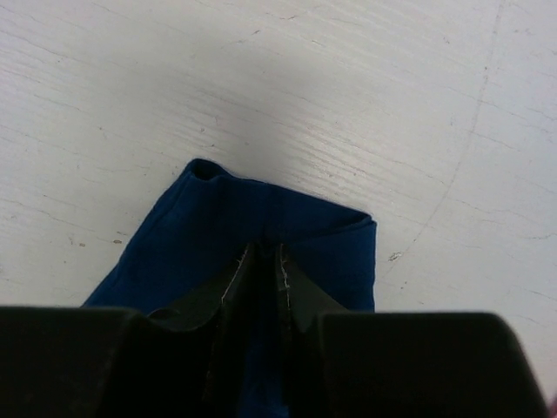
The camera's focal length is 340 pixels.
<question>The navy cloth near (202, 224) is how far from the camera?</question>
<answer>It's 14.5 centimetres away.</answer>
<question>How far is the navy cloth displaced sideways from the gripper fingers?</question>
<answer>That's 2.6 centimetres left.</answer>
